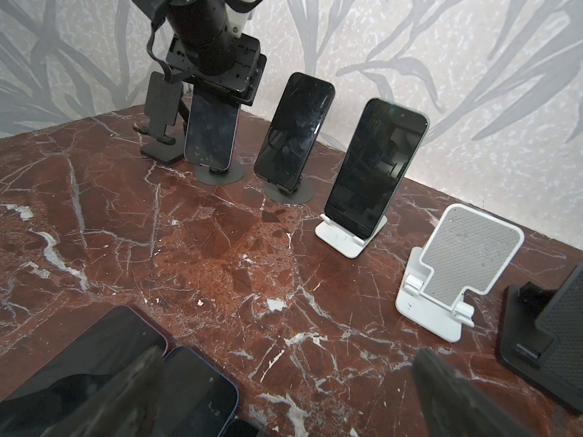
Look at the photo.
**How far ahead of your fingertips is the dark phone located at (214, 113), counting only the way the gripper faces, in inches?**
12.8 inches

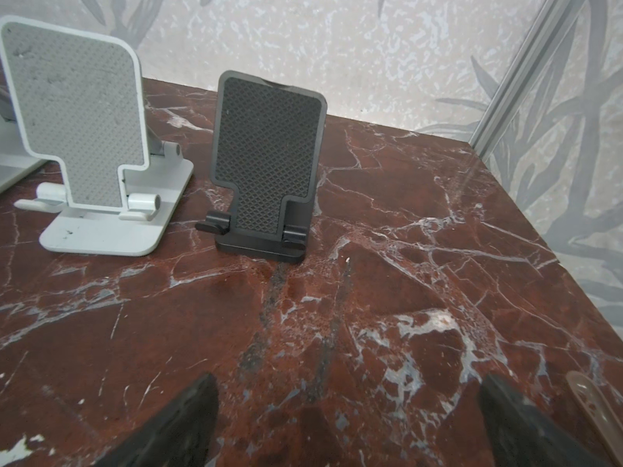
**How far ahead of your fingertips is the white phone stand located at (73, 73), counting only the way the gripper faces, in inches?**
4.2 inches

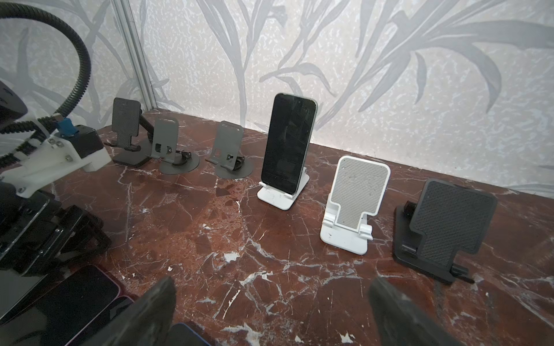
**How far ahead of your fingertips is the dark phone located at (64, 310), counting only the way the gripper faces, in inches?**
2.4 inches

